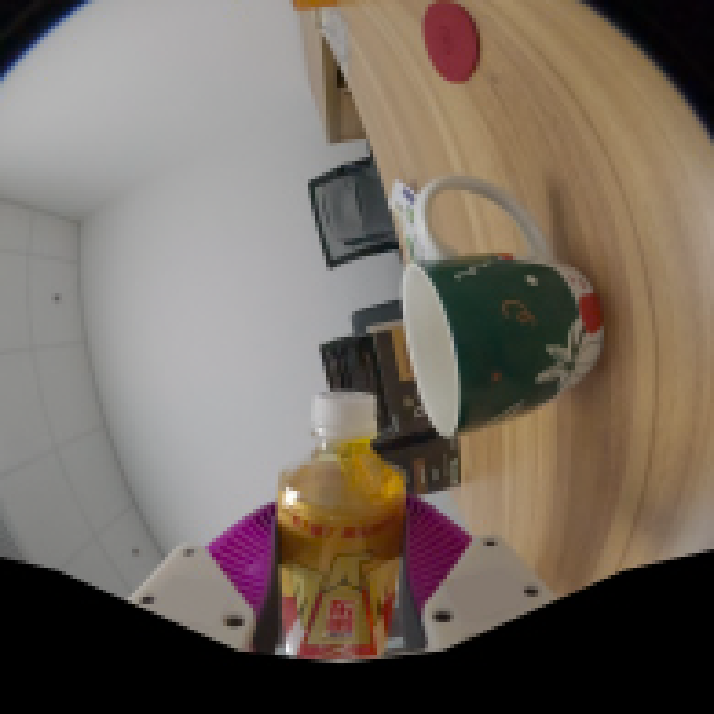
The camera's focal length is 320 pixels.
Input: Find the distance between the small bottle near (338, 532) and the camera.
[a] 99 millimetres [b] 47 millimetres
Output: [a]
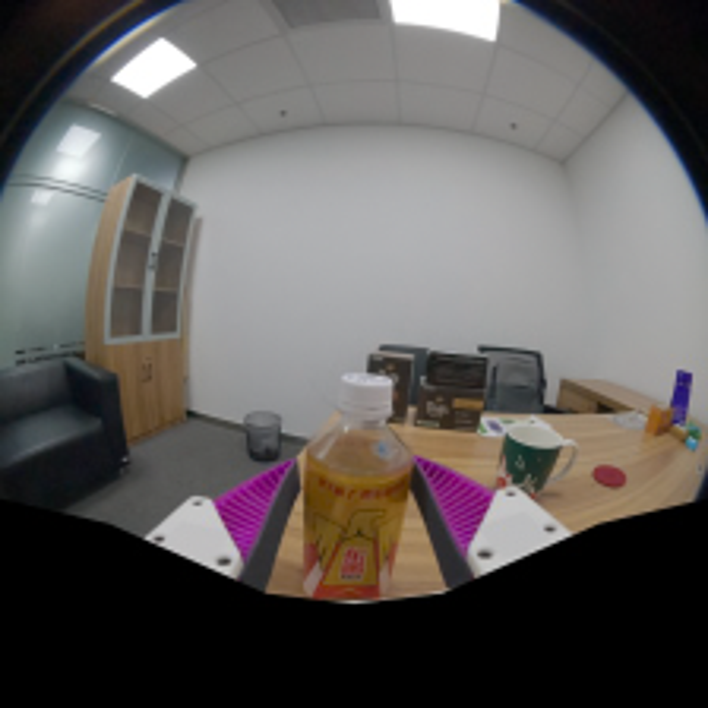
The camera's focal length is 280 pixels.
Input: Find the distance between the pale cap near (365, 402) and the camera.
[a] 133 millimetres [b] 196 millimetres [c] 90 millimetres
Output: [a]
